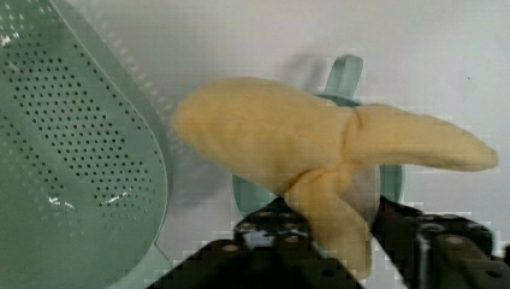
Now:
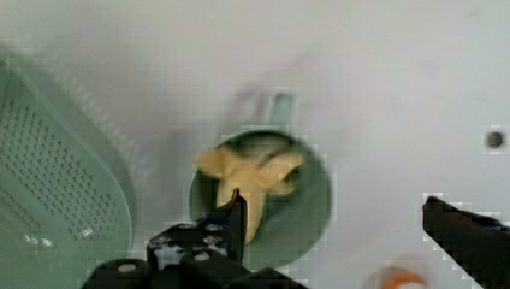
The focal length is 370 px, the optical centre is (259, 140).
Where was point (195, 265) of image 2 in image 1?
on the gripper
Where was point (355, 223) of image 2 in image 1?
hidden
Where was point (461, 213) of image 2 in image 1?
on the gripper
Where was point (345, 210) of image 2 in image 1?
hidden
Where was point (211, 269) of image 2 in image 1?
on the gripper
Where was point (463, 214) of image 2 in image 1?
on the gripper
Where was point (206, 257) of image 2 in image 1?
on the gripper
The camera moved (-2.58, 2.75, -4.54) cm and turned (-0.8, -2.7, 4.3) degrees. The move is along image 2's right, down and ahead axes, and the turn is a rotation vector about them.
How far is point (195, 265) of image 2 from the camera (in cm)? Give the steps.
Match in image 1: it moves with the camera, so can't triangulate
Estimated depth: about 9.6 cm
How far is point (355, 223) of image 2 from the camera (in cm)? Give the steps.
Match in image 1: hidden, so can't triangulate
Estimated depth: about 35.3 cm
